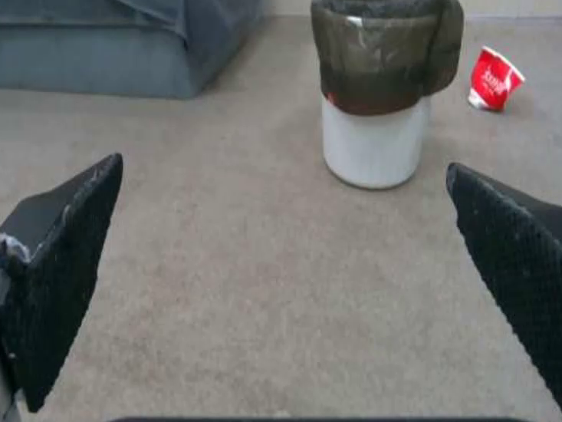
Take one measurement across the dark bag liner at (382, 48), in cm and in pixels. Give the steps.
Physical size: about 24.0 cm
Opposite edges: (317, 48), (460, 48)
Apparent size = 460 - 317 = 143 px
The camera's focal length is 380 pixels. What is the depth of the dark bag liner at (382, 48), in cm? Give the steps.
Depth = focal length * physical size / apparent size = 380 * 24.0 / 143 = 63.8 cm
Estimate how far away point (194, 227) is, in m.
0.694
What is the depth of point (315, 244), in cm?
63.4
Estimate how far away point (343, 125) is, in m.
0.708
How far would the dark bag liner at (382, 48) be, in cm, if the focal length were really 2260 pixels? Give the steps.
Depth = focal length * physical size / apparent size = 2260 * 24.0 / 143 = 379.3 cm
